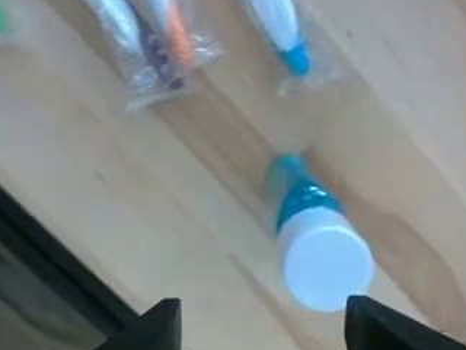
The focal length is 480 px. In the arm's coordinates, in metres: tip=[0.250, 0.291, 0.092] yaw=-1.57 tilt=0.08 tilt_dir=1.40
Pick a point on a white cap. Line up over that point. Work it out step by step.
White cap: pixel (328, 266)
Where the gripper would land: (272, 197)
Offset right in the image ≈ 0.014 m
Offset up in the image ≈ 0.005 m, after correcting for the viewing angle (in raw pixels, the point is below the landing spot)
Image right, in the arm's axes = (cos(yaw), sin(yaw)) = (cos(-1.57), sin(-1.57)) = (0.001, -1.000)
Image up, in the arm's axes = (-sin(yaw), cos(yaw)) = (1.000, 0.001)
Move = offset right × image right + offset up × image up = 0.014 × (0.001, -1.000) + 0.005 × (1.000, 0.001) = (0.005, -0.014) m
Goal = tip + move = (0.250, 0.291) + (0.005, -0.014) = (0.255, 0.277) m
Distance to move = √(0.005² + (-0.014)²) = 0.015 m
Lined up before the move (within 0.02 m)? 0.015 < 0.02, so yes
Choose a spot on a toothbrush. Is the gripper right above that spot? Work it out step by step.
Toothbrush: pixel (280, 31)
Where the gripper would land: (272, 197)
Offset right in the image ≈ 0.001 m
Offset up in the image ≈ 0.067 m
Image right, in the arm's axes = (cos(yaw), sin(yaw)) = (cos(-1.57), sin(-1.57)) = (0.001, -1.000)
Image up, in the arm's axes = (-sin(yaw), cos(yaw)) = (1.000, 0.001)
Move = offset right × image right + offset up × image up = 0.001 × (0.001, -1.000) + 0.067 × (1.000, 0.001) = (0.067, -0.001) m
Goal = tip + move = (0.250, 0.291) + (0.067, -0.001) = (0.317, 0.290) m
Distance to move = √(0.067² + (-0.001)²) = 0.067 m
Lined up (within 0.02 m)? 0.067 ≥ 0.02, so no
